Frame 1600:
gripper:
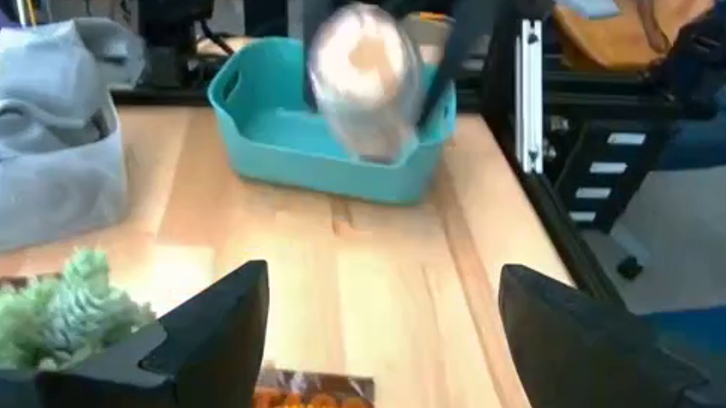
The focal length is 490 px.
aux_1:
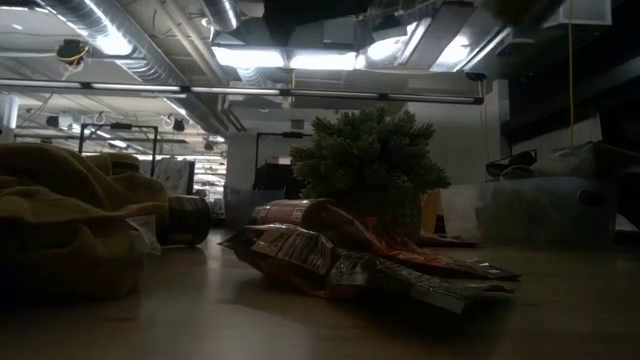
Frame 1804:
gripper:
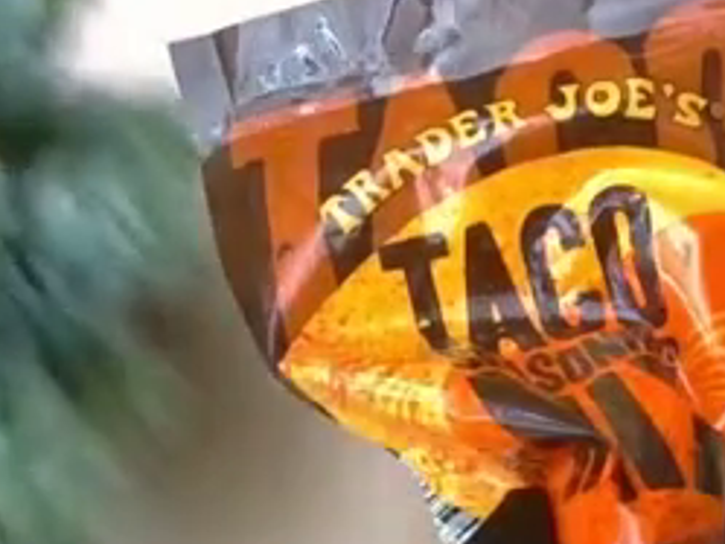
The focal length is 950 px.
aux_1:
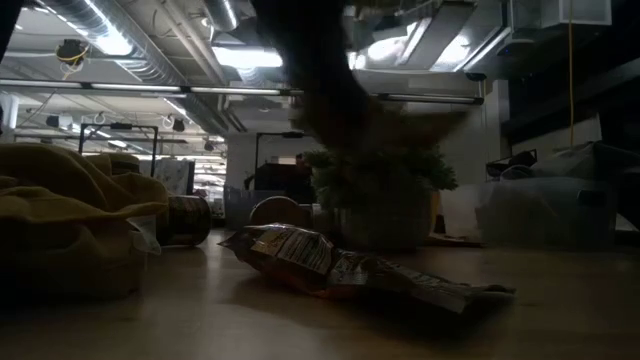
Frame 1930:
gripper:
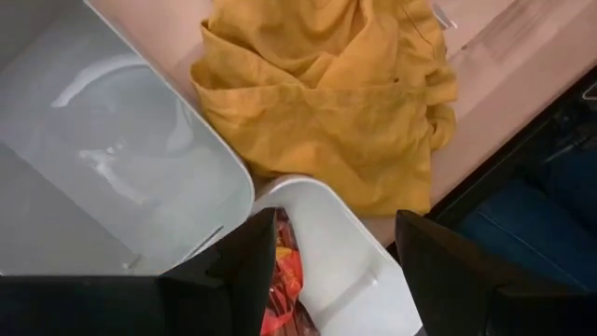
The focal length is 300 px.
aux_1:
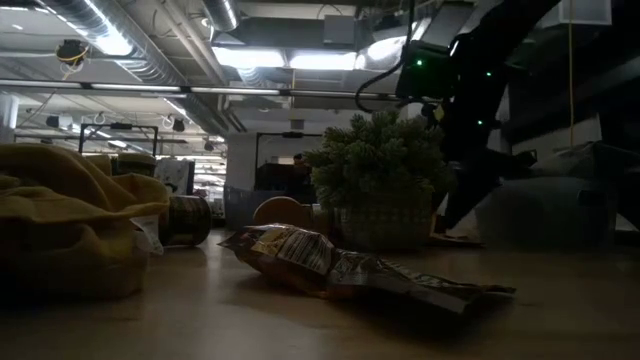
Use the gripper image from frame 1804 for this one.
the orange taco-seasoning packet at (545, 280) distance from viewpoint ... 9.8 cm
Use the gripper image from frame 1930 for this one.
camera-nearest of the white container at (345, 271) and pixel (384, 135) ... pixel (384, 135)
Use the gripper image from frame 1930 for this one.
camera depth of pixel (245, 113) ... 19.4 cm
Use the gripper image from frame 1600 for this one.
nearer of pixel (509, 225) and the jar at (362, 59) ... the jar at (362, 59)
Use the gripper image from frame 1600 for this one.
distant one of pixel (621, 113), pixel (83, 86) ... pixel (621, 113)
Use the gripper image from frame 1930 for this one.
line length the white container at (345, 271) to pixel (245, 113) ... 17.4 cm
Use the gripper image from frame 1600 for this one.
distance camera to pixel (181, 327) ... 7.1 cm
